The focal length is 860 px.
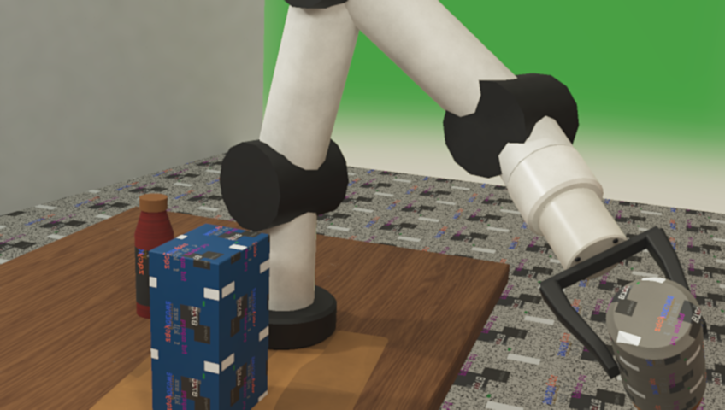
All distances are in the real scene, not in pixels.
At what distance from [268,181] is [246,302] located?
153mm

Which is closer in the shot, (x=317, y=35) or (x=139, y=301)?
(x=317, y=35)

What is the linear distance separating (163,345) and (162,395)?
47 millimetres

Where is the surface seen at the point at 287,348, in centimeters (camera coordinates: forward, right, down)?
(88.9, -7.7, 14.8)

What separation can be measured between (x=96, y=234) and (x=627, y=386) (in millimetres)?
817

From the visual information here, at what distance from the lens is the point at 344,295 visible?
3.434 feet

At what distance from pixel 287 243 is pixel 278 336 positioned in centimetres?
9.5

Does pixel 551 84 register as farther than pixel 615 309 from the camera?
Yes

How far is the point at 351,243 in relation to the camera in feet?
4.069

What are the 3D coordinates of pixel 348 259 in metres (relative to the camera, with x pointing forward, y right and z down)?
(1.176, -0.019, 0.074)

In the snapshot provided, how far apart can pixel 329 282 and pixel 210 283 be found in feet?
1.347

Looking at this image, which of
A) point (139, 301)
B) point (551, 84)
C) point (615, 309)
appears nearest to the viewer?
point (615, 309)

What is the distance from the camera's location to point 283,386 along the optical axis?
0.818 m

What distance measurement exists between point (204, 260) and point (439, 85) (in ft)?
0.900

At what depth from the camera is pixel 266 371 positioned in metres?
0.792

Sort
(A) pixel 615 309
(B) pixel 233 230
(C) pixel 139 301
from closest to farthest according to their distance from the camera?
(A) pixel 615 309
(B) pixel 233 230
(C) pixel 139 301

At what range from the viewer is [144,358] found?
33.93 inches

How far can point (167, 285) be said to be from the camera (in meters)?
0.704

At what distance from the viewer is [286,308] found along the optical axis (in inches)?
35.62

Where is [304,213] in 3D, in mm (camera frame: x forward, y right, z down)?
(885, -59, 9)

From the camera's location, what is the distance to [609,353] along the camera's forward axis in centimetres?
66.0

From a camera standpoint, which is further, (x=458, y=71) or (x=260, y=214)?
(x=260, y=214)

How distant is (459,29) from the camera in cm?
79.2
